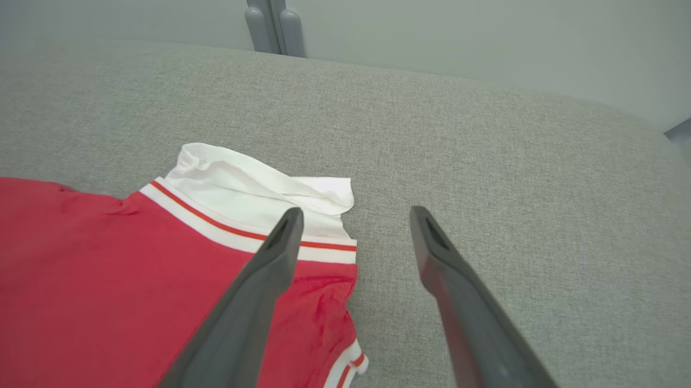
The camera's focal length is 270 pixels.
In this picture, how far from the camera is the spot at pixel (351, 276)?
Its depth is about 17.5 cm.
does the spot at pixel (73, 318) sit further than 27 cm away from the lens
Nope
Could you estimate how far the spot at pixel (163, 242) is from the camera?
It's 18.7 cm away.
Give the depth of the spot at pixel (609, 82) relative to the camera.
It's 52.9 cm away.
